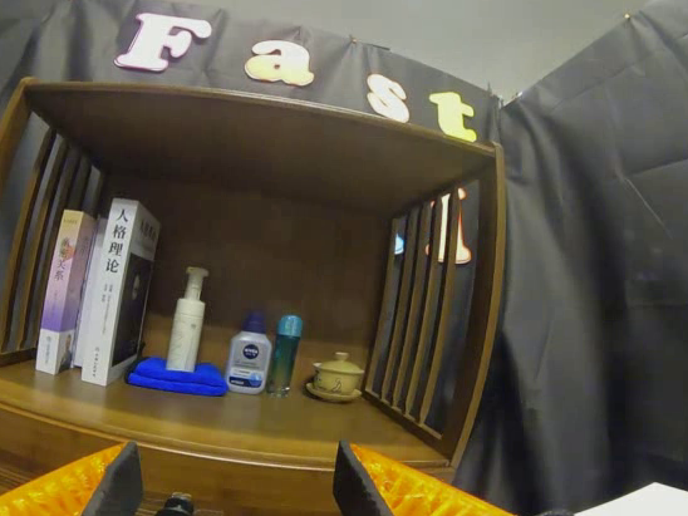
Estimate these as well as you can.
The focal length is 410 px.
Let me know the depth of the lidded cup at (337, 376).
About 0.606 m.
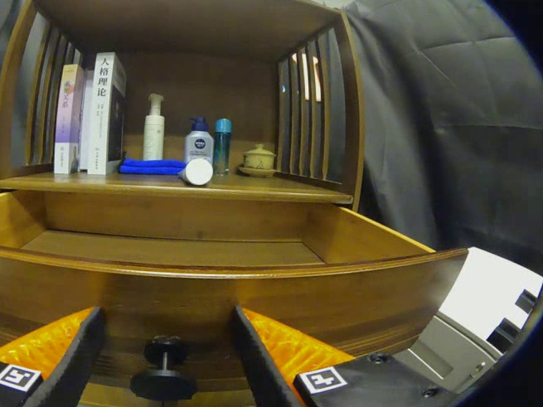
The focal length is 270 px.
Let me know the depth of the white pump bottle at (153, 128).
About 0.516 m.
